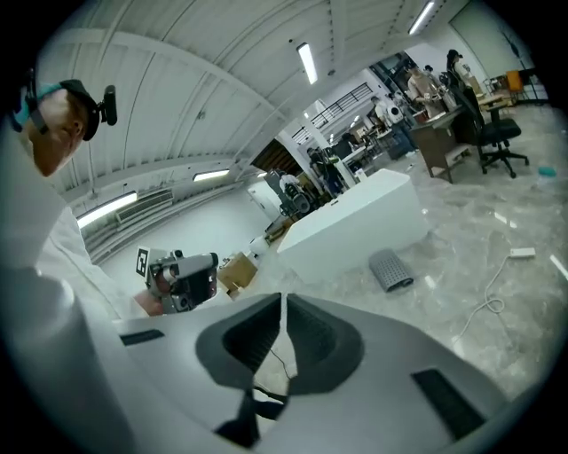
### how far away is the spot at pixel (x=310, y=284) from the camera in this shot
5.0 feet

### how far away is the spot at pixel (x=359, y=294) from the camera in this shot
3.1 feet

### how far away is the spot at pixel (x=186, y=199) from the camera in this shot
10.2 feet

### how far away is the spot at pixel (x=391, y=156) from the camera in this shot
9.1 feet

